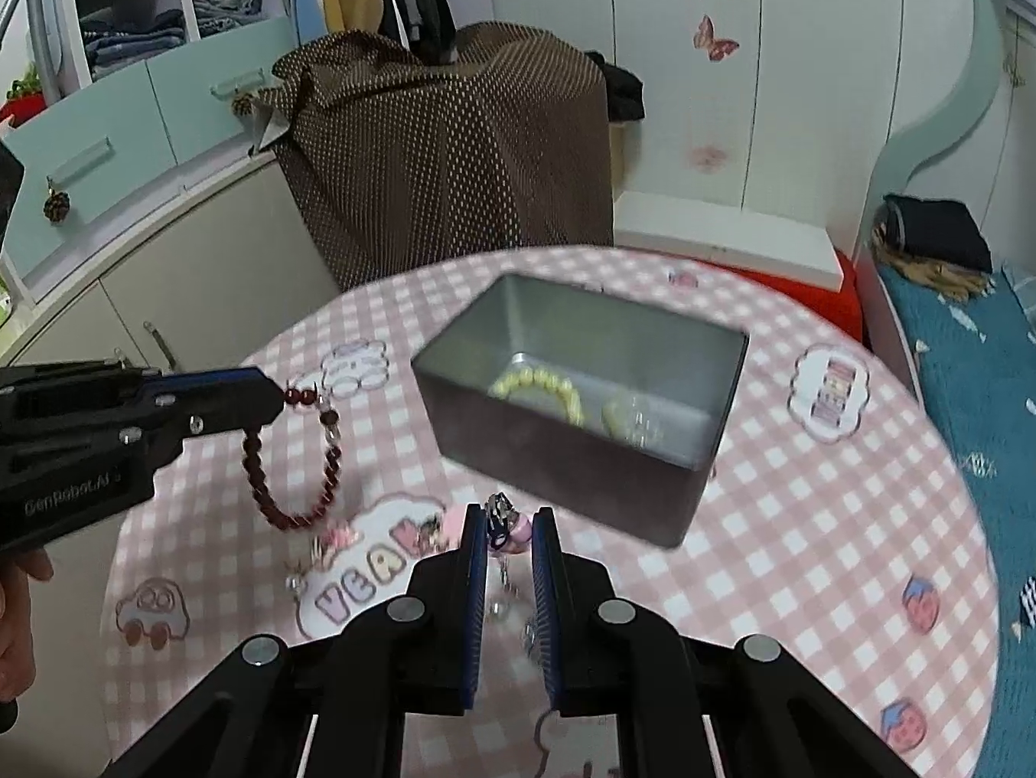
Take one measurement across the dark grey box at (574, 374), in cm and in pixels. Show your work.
Actual span: about 11.2 cm
Edge pixels: (536, 496), (600, 294)
Span in pixels = sqrt((600 - 536)^2 + (496 - 294)^2) = 212 px
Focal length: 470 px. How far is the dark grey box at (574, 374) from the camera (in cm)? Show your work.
Depth = focal length * actual span / span in pixels = 470 * 11.2 / 212 = 24.8 cm
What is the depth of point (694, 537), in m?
0.210
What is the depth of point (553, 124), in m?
0.725
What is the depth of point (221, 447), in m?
0.288
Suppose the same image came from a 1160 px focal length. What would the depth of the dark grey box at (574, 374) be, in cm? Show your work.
Depth = focal length * actual span / span in pixels = 1160 * 11.2 / 212 = 61.3 cm
